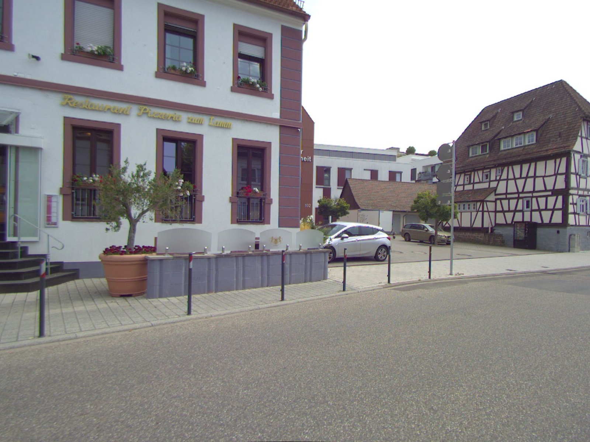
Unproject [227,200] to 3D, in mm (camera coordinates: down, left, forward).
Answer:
(-584, 2005, 10776)

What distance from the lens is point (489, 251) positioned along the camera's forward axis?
1949 cm

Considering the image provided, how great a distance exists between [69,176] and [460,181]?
3164cm

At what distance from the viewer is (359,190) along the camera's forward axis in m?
41.4

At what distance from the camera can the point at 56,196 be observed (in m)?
8.87

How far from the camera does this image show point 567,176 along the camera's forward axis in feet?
80.9

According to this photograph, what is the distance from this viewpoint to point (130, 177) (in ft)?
26.2

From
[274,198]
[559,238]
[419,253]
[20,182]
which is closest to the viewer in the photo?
[20,182]

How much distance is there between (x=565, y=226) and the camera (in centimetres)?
2470

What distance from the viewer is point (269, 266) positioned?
9.04 metres

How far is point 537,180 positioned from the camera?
26.2m

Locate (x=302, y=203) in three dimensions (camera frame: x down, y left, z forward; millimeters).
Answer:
(-1163, -504, 24779)

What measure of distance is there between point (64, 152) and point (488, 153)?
1221 inches

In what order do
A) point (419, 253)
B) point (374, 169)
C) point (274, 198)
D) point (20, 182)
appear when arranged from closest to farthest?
point (20, 182) < point (274, 198) < point (419, 253) < point (374, 169)

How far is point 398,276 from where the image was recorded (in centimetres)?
1045

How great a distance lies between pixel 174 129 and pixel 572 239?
86.7 feet

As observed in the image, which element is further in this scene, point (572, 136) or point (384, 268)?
point (572, 136)

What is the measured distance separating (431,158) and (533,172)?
46.0 metres

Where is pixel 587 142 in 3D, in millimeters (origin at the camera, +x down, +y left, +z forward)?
(-5358, -20810, 26102)

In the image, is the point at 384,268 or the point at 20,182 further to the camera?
the point at 384,268

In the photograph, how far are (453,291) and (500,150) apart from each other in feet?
84.6

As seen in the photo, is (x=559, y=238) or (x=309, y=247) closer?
(x=309, y=247)

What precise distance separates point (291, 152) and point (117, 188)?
19.1 ft
